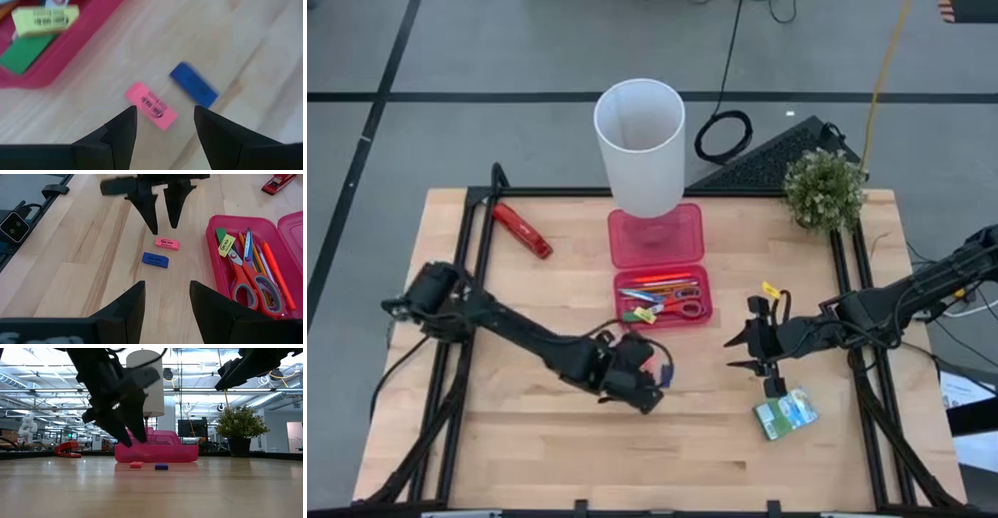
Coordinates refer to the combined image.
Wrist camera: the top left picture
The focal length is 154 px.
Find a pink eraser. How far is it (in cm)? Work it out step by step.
Pixel: (151, 105)
Endpoints: (130, 87), (171, 124)
Apparent span = √((171 - 130)² + (124 - 87)²) = 55 px
True span ≈ 5.1 cm
Distance from the camera = focal length × true span / apparent span = 154 × 5.1 / 55 = 14.3 cm
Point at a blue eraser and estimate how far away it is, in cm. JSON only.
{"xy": [193, 85], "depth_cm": 14.9}
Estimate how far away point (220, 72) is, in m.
0.161
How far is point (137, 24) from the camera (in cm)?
15.9
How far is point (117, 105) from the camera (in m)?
0.143
